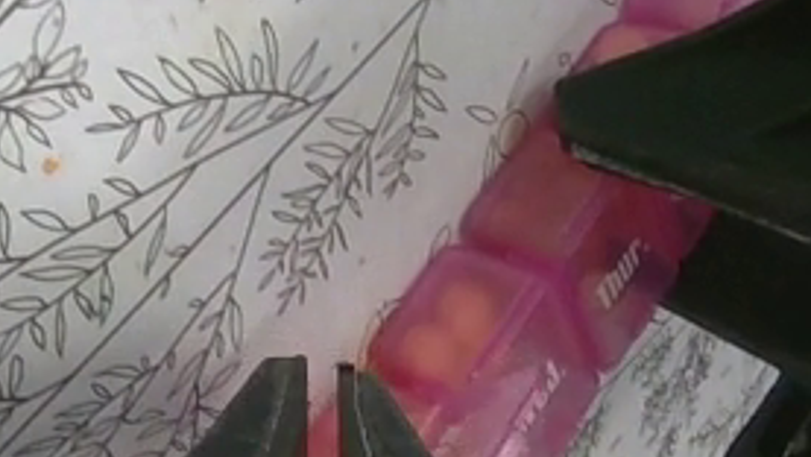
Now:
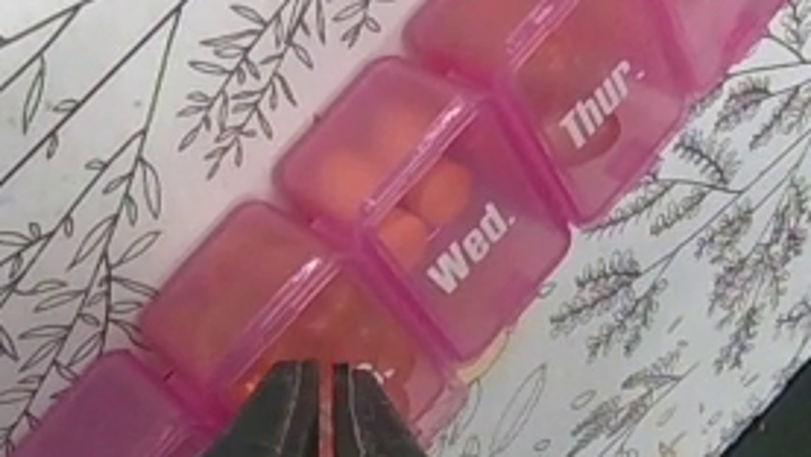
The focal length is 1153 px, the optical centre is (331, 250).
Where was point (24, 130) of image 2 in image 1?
[146, 273]
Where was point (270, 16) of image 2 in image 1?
[334, 172]
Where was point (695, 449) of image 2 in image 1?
out of view
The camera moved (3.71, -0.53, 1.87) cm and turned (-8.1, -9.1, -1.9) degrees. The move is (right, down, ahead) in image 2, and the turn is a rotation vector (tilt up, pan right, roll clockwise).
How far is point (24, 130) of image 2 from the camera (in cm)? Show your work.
Match in image 1: (146, 273)
Lens distortion: small
Without the rotation = (146, 273) rotated by (8.1, 9.1, 1.9) degrees = (332, 107)
Parallax in x = 332 - 24 = 308 px
Pixels from centre = 332 - 331 = 1 px
Depth = (focal length × move right - pixels from centre × move ahead) / parallax = (1153 × 3.71 - 1 × 1.87) / 308 = (4277.63 - 1.87) / 308 = 4275.76 / 308 = 13.9 cm
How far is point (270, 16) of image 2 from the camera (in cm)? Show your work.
Match in image 1: (334, 172)
Lens distortion: small
Without the rotation = (334, 172) rotated by (8.1, 9.1, 1.9) degrees = (526, 6)
Parallax in x = 526 - 270 = 256 px
Pixels from centre = 526 - 331 = 195 px
Depth = (focal length × move right - pixels from centre × move ahead) / parallax = (1153 × 3.71 - 195 × 1.87) / 256 = (4277.63 - 364.65) / 256 = 3912.98 / 256 = 15.3 cm
